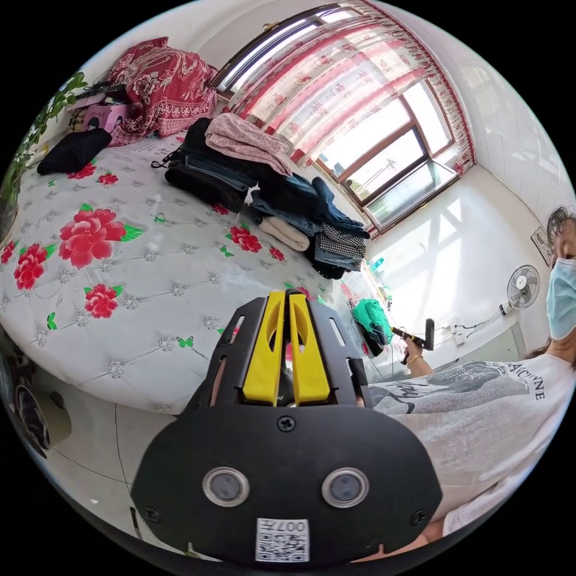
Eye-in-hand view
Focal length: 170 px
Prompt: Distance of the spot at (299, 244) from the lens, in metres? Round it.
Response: 0.87 metres

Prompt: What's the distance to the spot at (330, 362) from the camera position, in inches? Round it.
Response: 3 inches

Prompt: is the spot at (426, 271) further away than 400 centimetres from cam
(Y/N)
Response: N

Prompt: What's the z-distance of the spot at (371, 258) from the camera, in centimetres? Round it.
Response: 241 centimetres

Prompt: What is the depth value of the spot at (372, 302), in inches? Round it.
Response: 42 inches

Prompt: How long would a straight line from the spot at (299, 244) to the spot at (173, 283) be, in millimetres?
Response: 650 millimetres

